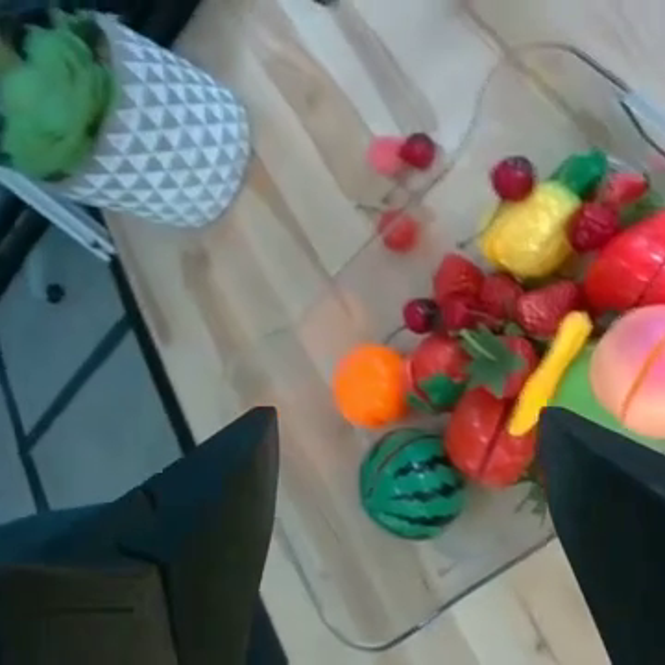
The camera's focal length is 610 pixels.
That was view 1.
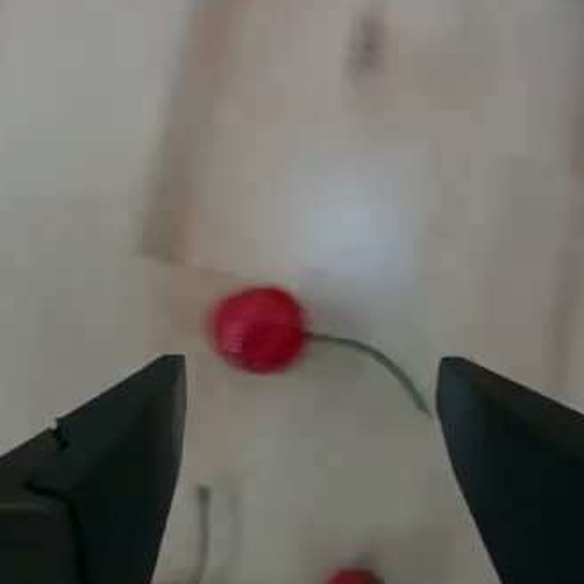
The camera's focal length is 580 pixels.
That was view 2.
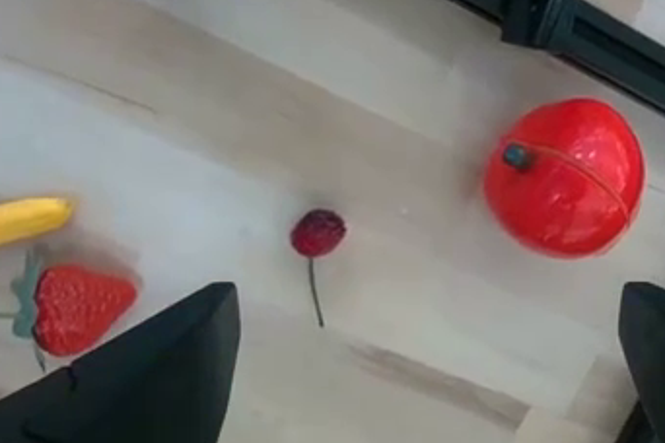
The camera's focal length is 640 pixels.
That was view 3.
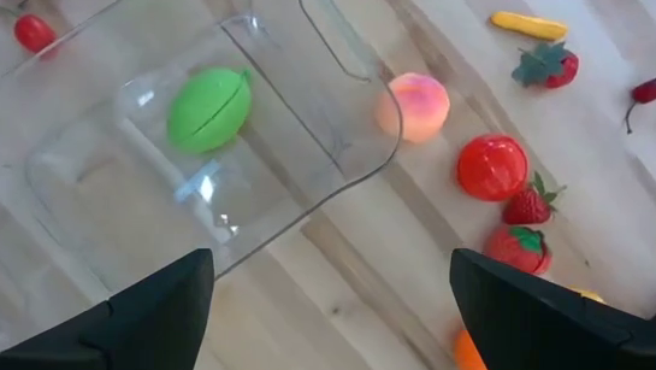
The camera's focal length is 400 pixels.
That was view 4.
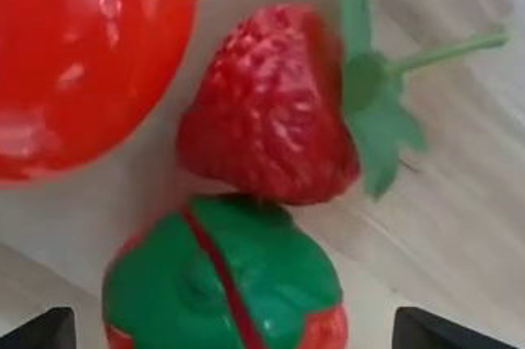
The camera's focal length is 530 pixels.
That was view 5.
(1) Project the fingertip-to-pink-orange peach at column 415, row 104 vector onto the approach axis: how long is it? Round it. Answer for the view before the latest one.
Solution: 20 centimeters
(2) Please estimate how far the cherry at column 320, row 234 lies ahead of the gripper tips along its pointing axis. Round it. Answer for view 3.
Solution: 12 centimeters
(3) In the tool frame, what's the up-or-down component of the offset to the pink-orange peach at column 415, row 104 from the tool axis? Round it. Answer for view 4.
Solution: 2 centimeters up
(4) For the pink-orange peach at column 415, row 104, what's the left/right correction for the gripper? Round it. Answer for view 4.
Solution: 7 centimeters to the right
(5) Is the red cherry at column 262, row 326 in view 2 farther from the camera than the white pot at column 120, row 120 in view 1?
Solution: No
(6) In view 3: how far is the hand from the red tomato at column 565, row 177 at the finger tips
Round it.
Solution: 12 centimeters
